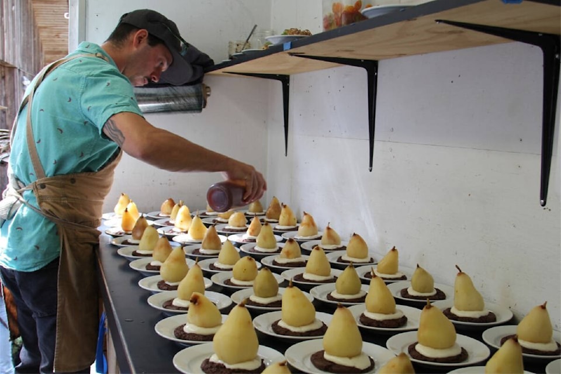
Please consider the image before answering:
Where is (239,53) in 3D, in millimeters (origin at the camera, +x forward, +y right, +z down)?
(2564, -184, -597)

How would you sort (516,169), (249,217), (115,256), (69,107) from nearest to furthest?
1. (516,169)
2. (69,107)
3. (115,256)
4. (249,217)

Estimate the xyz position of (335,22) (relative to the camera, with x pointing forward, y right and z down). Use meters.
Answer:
(1.65, 0.16, -0.47)

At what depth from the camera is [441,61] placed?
5.58 ft

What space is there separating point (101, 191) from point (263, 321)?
93cm

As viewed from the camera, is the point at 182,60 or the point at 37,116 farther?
the point at 182,60

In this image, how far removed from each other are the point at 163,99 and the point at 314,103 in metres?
0.81

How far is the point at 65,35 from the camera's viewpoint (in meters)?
8.34

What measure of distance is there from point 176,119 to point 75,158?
1.18 meters

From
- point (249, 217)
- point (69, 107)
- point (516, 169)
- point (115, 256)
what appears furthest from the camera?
point (249, 217)

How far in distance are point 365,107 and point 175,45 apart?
2.38ft

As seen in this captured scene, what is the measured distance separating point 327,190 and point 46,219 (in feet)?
3.67

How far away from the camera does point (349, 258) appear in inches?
75.6

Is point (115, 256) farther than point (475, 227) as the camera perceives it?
Yes

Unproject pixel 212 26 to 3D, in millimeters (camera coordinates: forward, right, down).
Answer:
(3008, -357, -841)

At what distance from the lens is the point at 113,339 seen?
145cm

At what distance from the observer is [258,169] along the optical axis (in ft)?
10.2

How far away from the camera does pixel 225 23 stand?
303 cm

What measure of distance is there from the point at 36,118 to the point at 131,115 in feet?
1.62

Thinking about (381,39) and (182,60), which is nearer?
(381,39)

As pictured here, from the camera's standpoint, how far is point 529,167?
4.55 feet

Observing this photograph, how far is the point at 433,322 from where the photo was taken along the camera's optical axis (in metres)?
1.16

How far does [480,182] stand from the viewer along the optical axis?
61.4 inches
